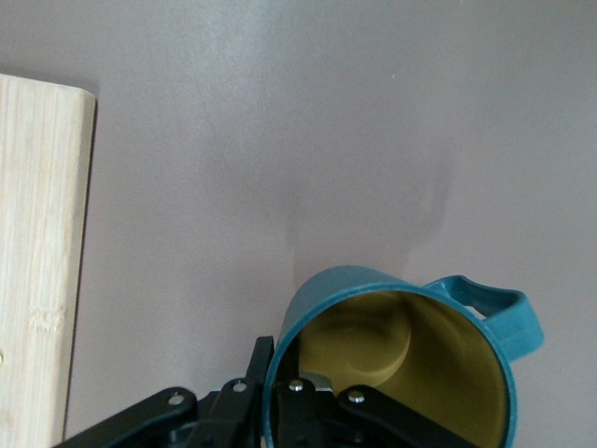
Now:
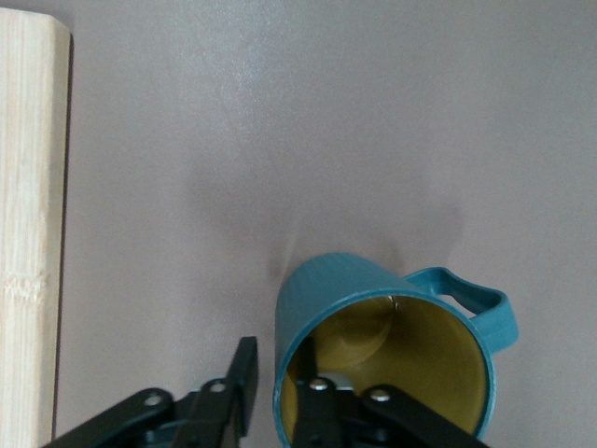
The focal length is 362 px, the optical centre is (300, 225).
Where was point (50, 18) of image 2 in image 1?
[81, 90]
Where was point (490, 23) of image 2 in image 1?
[458, 103]
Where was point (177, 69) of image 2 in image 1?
[187, 132]
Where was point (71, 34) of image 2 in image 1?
[96, 100]
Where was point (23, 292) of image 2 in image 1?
[45, 324]
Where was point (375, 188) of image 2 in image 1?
[355, 240]
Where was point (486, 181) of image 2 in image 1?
[450, 236]
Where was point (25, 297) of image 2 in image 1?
[46, 328]
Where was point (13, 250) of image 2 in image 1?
[38, 287]
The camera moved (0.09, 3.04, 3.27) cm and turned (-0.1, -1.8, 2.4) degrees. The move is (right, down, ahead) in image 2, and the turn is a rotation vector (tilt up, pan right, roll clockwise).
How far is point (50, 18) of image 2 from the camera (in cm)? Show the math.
In image 1: (81, 90)
Lens distortion: small
Without the rotation = (81, 90) rotated by (0.1, 1.8, -2.4) degrees = (91, 101)
Parallax in y = 101 - 18 = 83 px
Pixels from centre = 101 - 225 = -124 px
Depth = (focal length * move down - pixels from centre * move ahead) / parallax = (362 * 3.04 - (-124) * 3.27) / 83 = (1100.48 - (-405.48)) / 83 = 1505.96 / 83 = 18.1 cm
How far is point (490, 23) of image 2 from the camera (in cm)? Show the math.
In image 1: (458, 103)
Lens distortion: small
Without the rotation = (458, 103) rotated by (0.1, 1.8, -2.4) degrees = (466, 94)
Parallax in y = 94 - 23 = 71 px
Pixels from centre = 94 - 225 = -131 px
Depth = (focal length * move down - pixels from centre * move ahead) / parallax = (362 * 3.04 - (-131) * 3.27) / 71 = (1100.48 - (-428.37)) / 71 = 1528.85 / 71 = 21.5 cm
